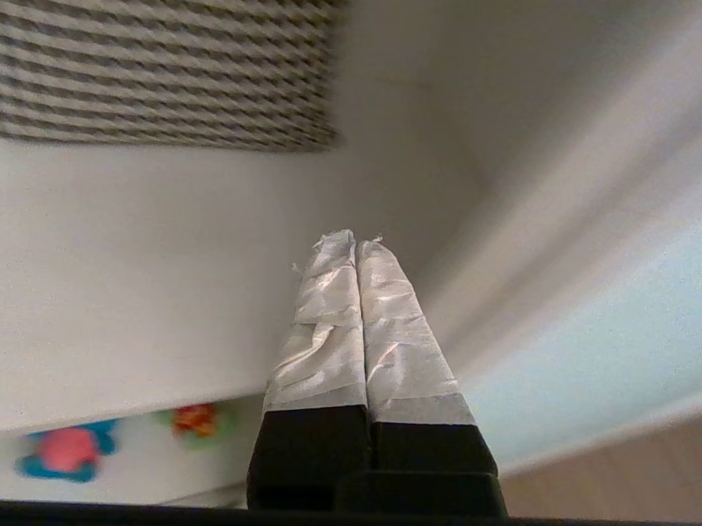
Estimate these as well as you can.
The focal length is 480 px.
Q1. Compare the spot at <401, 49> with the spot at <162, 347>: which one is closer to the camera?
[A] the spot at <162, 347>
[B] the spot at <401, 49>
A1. A

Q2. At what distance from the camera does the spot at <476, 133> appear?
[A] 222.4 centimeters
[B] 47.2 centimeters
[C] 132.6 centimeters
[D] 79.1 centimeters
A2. D

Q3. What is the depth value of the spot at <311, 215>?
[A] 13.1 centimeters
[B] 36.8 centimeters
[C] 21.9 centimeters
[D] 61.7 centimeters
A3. D

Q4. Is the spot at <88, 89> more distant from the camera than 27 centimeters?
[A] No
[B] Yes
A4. B

